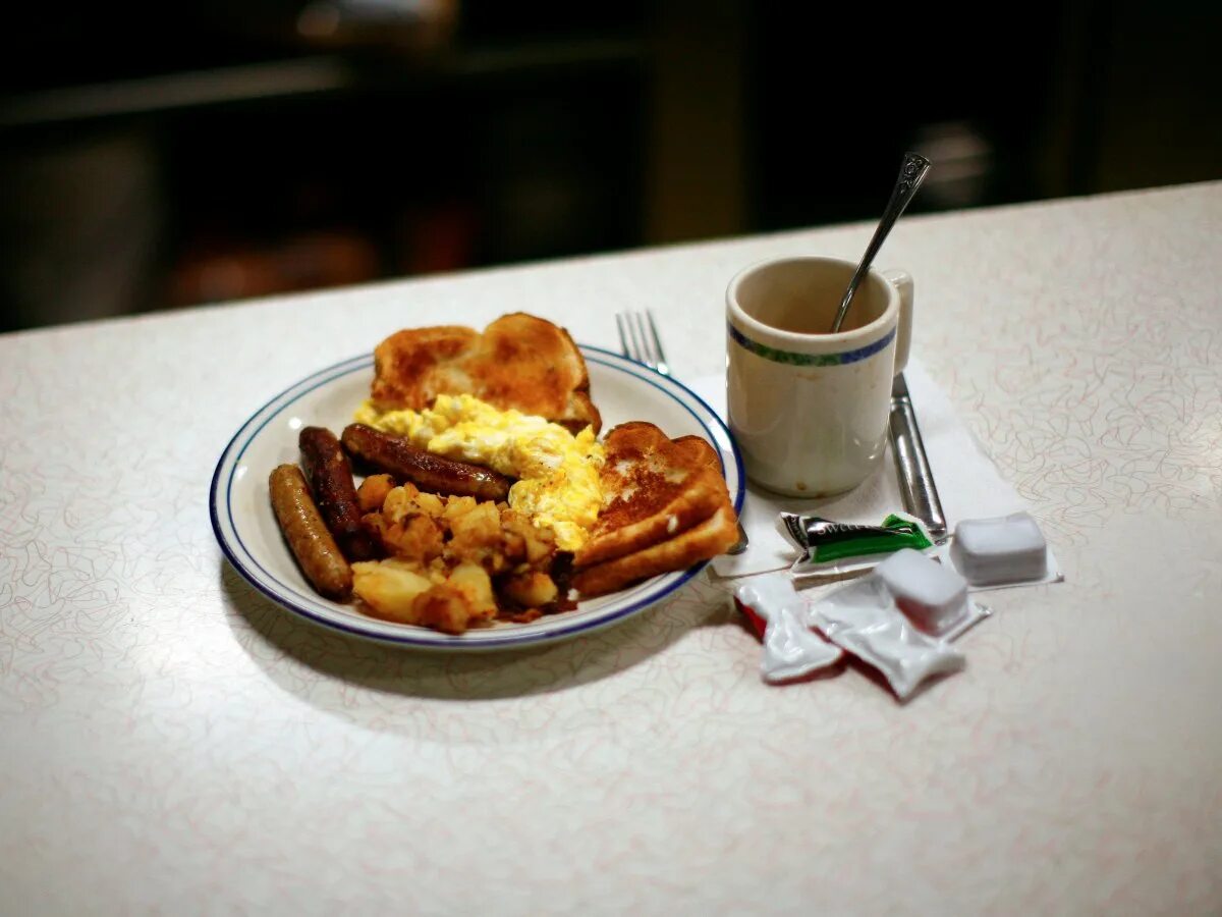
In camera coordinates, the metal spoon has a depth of 72 centimetres.
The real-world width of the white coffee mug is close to 7 centimetres.
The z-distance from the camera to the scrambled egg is 73 centimetres.
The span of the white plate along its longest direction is 24 centimetres.
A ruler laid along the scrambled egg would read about 11 centimetres.
